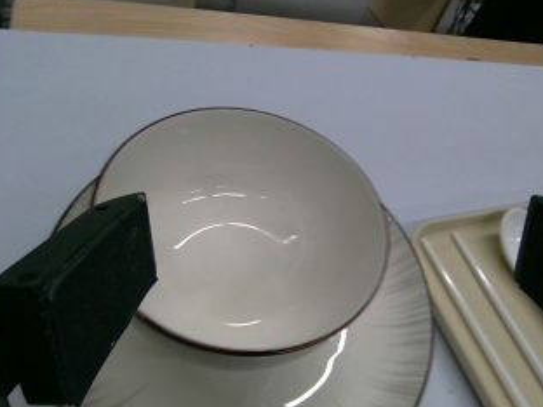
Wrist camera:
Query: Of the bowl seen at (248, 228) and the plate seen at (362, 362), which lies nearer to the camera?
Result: The plate.
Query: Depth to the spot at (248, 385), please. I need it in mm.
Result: Around 173 mm.
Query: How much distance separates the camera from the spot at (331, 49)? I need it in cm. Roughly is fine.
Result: Around 43 cm.
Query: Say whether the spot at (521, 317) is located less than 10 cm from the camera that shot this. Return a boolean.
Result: False
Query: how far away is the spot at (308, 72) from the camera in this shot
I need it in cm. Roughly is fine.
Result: Around 35 cm.
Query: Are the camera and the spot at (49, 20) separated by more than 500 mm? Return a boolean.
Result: False
